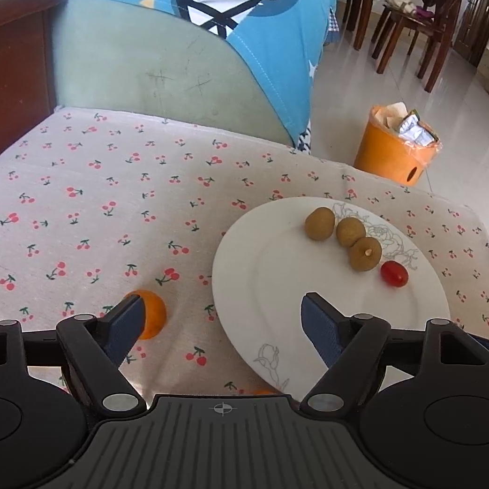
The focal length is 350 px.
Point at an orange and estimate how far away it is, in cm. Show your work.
Position in the image: (154, 305)
Edge pixels: (142, 289), (155, 335)
Apparent size = √((155 - 142)² + (335 - 289)²) = 48 px
Real size ≈ 3.1 cm
Depth = focal length × real size / apparent size = 350 × 3.1 / 48 = 22.6 cm
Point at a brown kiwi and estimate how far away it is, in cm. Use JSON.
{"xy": [365, 254], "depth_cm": 27.2}
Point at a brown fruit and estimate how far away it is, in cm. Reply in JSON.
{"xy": [349, 229], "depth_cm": 29.0}
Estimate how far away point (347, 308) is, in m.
0.26
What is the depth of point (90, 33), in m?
0.35
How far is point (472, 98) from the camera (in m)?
2.15
